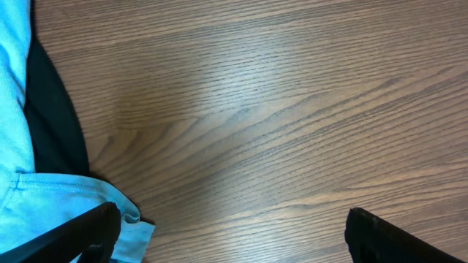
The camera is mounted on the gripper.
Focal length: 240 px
### State the distance between the gripper fingertips and the blue garment @ x=44, y=198. Reply in plain English.
Around 0.218 m, I'd say.

